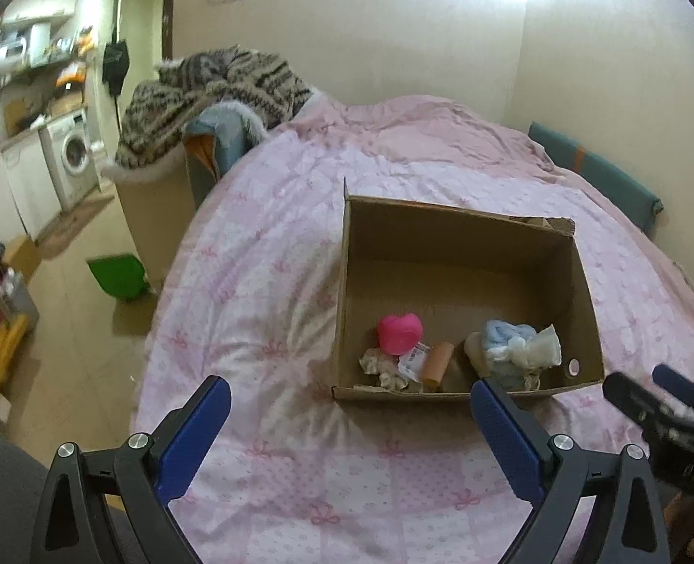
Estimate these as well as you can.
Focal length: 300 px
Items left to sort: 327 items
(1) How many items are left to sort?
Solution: There are 327 items left to sort.
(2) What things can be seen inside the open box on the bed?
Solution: The box holds a bright pink rounded object, a tan cylinder, a white printed label, a crumpled pale item and a soft-looking blue and white bundle.
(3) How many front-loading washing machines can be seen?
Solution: One washing machine
(4) Can you tell if point (278,385) is more than 20 cm away from the camera?
Solution: yep
(5) From this vantage point, how far off is the white printed label @ (415,358) in cm?
Solution: 30.5 cm
(6) Can you tell how far the cardboard box @ (455,233) is from the camera in cm?
Solution: 31.8 cm
(7) Next, the distance between the cardboard box @ (455,233) and the white printed label @ (415,358). [cm]
Solution: 14.6 cm
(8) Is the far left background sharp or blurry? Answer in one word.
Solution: Blurry
